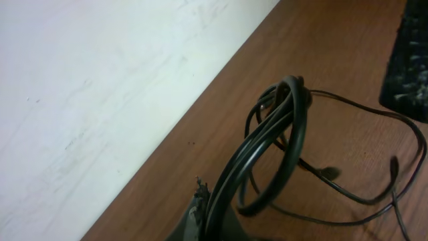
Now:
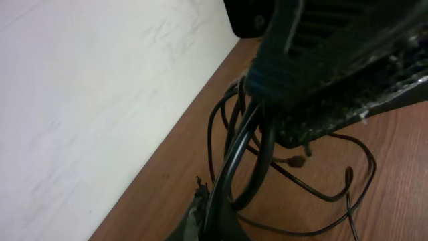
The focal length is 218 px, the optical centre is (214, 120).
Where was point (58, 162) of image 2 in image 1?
[90, 120]
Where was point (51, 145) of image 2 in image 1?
[84, 103]
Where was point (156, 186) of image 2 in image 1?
[181, 152]
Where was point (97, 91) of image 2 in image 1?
[128, 52]
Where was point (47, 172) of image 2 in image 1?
[80, 129]
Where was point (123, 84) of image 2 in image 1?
[153, 47]
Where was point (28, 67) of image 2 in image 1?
[62, 22]
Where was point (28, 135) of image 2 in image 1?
[63, 91]
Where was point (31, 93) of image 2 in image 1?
[65, 49]
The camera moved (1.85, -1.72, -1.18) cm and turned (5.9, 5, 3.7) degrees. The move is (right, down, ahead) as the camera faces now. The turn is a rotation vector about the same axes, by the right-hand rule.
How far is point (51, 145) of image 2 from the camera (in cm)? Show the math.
In image 1: (84, 103)
Lens distortion: small
With the camera's turn undone = (84, 103) rotated by (-5.9, -5, -3.7) degrees = (57, 135)
Parallax in y = 135 − 145 = -10 px
Pixels from centre = 135 − 120 = 15 px
Depth = (focal length × move down − pixels from centre × move ahead) ÷ parallax = (218 × (-1.72) − 15 × (-1.18)) ÷ (-10) = (-374.96 − (-17.7)) ÷ (-10) = -357.26 ÷ (-10) = 35.7 cm
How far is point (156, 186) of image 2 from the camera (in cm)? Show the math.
In image 1: (181, 152)
Lens distortion: small
With the camera's turn undone = (181, 152) rotated by (-5.9, -5, -3.7) degrees = (163, 179)
Parallax in x = 163 − 156 = 7 px, too small to triangulate
Estimated depth ≈ 44.1 cm
